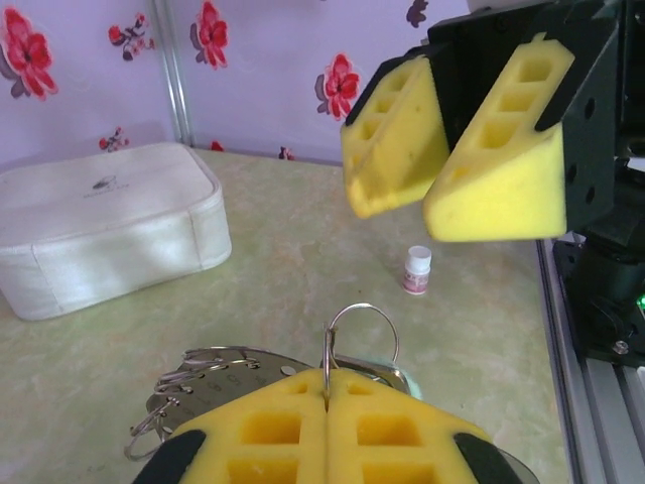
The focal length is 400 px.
How far do I need to slide sideways to line up with the tiny white bottle located at x=415, y=268 (metres)?
Right: 0.096 metres
What's the remaining forward stroke to the tiny white bottle located at x=415, y=268 (metres)?
~0.301 metres
